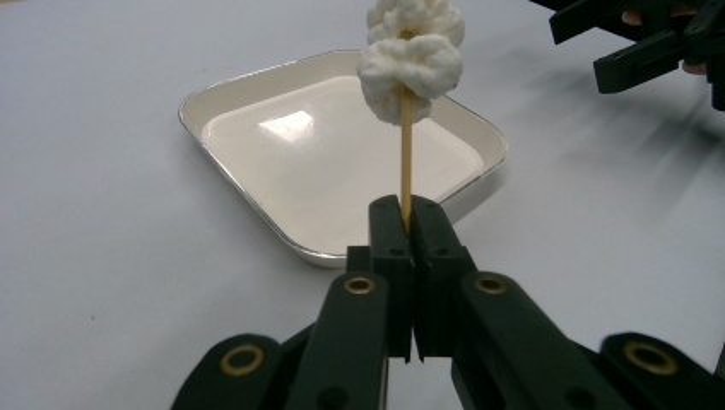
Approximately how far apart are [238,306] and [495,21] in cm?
41.2

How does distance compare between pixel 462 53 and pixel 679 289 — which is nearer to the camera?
pixel 679 289

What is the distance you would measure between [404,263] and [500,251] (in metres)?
0.128

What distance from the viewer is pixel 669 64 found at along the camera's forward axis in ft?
0.701

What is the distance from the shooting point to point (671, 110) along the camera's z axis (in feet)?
1.021

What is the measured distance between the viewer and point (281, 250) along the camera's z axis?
17.1cm

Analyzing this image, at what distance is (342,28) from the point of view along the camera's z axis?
13.80 inches

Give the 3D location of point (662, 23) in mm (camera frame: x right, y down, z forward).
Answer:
(197, -120, 242)

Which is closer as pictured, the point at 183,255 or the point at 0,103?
the point at 183,255

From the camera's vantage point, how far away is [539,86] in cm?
31.6

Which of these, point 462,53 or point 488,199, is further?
point 462,53

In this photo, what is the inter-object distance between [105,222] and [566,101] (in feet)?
1.079

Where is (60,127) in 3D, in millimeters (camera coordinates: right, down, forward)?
(-173, -45, 211)

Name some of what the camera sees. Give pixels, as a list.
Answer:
- wooden skewer (406, 152)

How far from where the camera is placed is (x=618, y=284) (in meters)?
0.180

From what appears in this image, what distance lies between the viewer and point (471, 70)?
0.320m

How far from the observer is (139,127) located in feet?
0.718

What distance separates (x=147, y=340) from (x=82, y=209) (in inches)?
3.16
